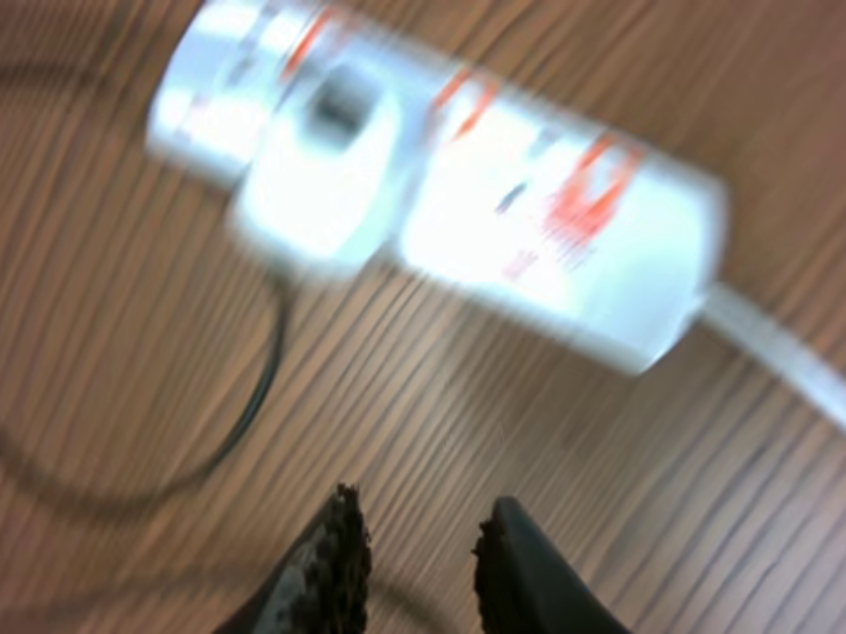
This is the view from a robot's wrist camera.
Say whether the white strip is left of the gripper.
[A] No
[B] Yes
[A]
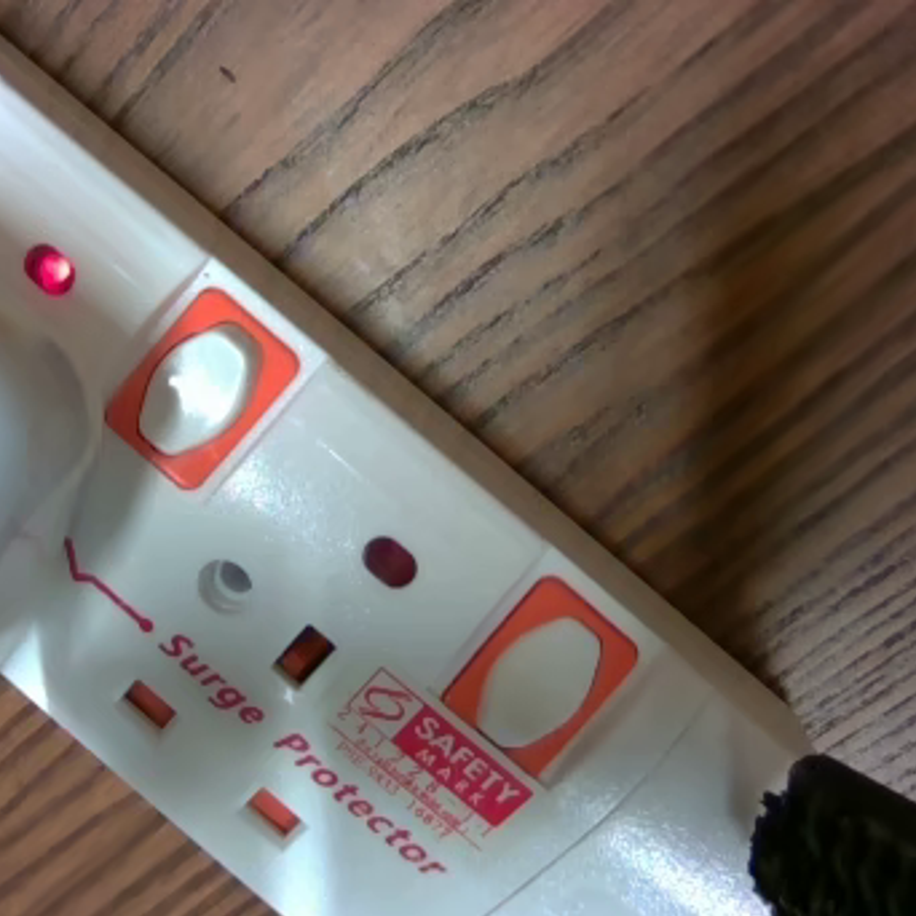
Say whether the small red light at 52,269 is left of the gripper.
[A] Yes
[B] No
[A]
